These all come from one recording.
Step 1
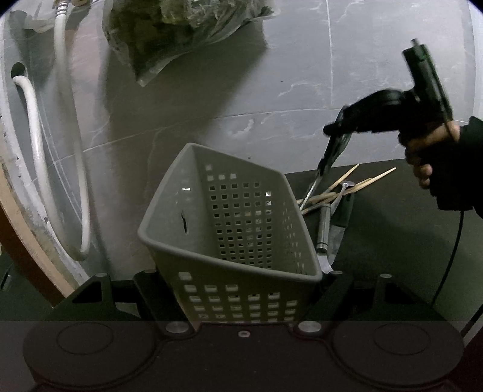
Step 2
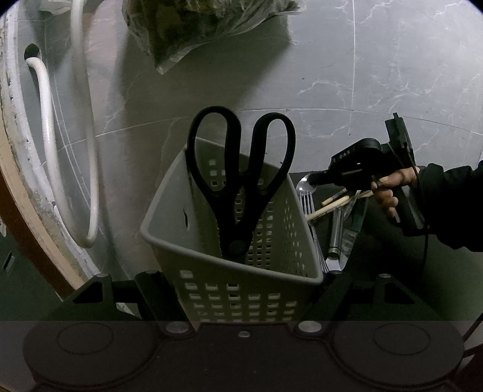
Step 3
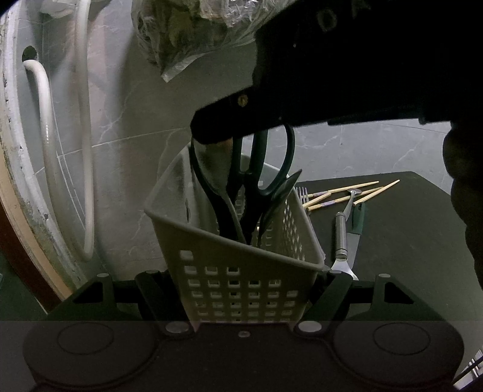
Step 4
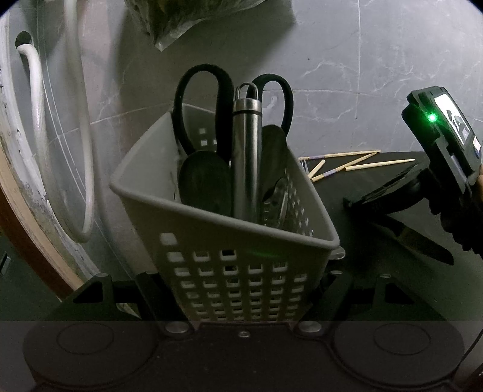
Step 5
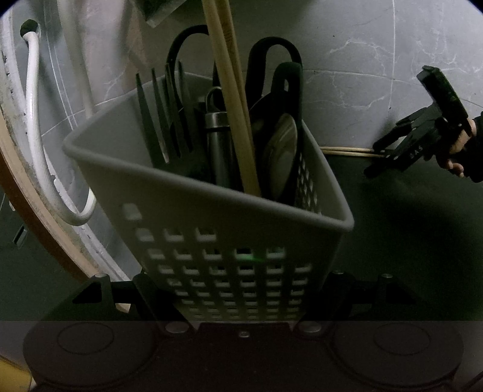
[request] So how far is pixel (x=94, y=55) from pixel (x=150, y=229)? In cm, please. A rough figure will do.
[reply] Pixel (x=94, y=55) and pixel (x=150, y=229) are 40 cm apart.
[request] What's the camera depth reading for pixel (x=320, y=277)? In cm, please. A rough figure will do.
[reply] Looking through the camera, pixel (x=320, y=277) is about 7 cm away.
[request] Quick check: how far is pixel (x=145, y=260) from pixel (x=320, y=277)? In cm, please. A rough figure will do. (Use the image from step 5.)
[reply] distance from pixel (x=145, y=260) to pixel (x=320, y=277) is roughly 6 cm
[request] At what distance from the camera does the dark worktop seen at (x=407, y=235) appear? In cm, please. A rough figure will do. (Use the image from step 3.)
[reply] The estimated depth of the dark worktop seen at (x=407, y=235) from the camera is 31 cm.
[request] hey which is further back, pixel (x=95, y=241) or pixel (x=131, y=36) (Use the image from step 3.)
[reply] Of pixel (x=95, y=241) and pixel (x=131, y=36), the more remote from the camera is pixel (x=95, y=241).
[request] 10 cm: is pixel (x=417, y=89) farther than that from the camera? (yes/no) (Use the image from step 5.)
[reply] yes
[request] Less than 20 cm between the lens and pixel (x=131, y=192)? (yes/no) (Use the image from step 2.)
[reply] no
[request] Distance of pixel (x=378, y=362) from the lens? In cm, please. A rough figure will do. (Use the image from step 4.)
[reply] Measured from the camera, pixel (x=378, y=362) is 4 cm away.
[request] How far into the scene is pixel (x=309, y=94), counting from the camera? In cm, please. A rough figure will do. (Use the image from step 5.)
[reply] Pixel (x=309, y=94) appears at a camera distance of 32 cm.
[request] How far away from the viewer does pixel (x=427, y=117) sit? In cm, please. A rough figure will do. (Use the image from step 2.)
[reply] The distance between the lens and pixel (x=427, y=117) is 42 cm.
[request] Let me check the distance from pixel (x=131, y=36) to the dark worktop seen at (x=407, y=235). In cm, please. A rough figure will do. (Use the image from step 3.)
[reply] The segment joining pixel (x=131, y=36) and the dark worktop seen at (x=407, y=235) has a length of 59 cm.
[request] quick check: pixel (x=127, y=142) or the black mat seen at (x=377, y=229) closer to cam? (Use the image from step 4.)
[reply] Out of pixel (x=127, y=142) and the black mat seen at (x=377, y=229), closest to the camera is the black mat seen at (x=377, y=229).
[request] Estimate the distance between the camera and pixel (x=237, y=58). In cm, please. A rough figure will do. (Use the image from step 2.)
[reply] The picture puts pixel (x=237, y=58) at a depth of 33 cm.
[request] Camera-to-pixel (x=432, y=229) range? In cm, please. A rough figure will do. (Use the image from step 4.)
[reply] Seen from the camera, pixel (x=432, y=229) lies at a depth of 26 cm.
